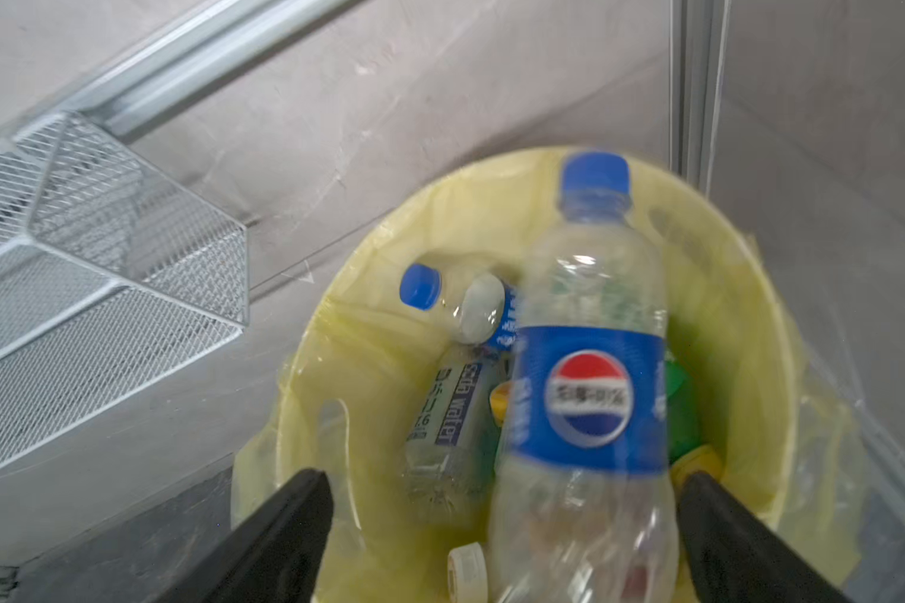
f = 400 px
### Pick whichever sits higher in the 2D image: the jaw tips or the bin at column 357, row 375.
the bin at column 357, row 375

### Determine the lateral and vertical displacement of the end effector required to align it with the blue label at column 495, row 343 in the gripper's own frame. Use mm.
4 millimetres left, then 117 millimetres down

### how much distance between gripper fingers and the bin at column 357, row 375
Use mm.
216 millimetres

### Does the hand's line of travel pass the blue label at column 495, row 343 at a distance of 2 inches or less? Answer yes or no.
no

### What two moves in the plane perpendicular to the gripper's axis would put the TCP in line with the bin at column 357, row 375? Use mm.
101 millimetres left, then 107 millimetres down

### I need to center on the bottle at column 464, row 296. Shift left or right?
left

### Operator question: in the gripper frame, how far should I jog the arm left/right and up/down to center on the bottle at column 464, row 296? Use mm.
29 millimetres left, then 80 millimetres down

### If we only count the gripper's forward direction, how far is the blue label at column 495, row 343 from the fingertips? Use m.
0.204 metres

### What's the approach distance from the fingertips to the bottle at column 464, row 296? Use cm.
21.2 centimetres

